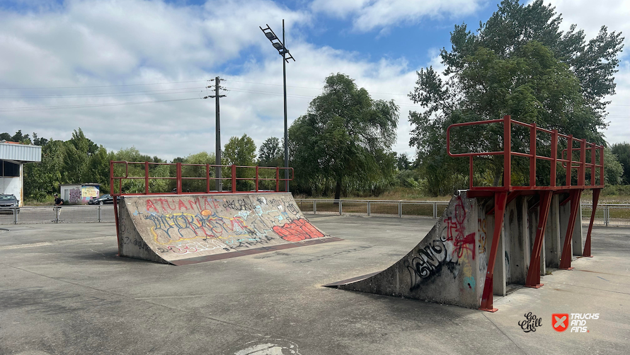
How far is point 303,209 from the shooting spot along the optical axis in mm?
28531

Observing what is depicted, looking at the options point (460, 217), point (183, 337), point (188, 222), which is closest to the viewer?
point (183, 337)

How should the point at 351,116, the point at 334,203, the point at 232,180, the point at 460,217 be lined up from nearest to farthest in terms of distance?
the point at 460,217 → the point at 232,180 → the point at 334,203 → the point at 351,116

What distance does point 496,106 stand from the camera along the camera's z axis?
21.7 meters

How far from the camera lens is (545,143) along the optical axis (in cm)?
2209

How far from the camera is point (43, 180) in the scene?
180 ft

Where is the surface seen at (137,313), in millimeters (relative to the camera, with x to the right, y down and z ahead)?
(-2592, 1973, 5738)

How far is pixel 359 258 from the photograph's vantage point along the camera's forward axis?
1009cm

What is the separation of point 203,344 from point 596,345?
174 inches

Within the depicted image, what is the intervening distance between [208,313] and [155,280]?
2.80 m

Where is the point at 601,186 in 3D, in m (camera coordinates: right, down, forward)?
(6.94, 0.21, 9.55)

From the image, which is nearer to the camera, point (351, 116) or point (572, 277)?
point (572, 277)

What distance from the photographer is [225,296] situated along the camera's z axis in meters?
6.57

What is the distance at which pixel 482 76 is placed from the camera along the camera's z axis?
2205 centimetres

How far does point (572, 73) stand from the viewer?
2306 cm

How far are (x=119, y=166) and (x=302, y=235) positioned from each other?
5608 cm

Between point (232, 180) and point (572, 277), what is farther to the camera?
point (232, 180)

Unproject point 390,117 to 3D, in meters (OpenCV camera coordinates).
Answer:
(6.57, -5.22, 34.38)

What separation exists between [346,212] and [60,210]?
16975 millimetres

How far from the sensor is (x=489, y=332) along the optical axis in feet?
15.7

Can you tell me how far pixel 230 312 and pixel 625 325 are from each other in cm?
521

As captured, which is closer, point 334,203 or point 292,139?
point 334,203

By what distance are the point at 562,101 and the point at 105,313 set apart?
22949mm
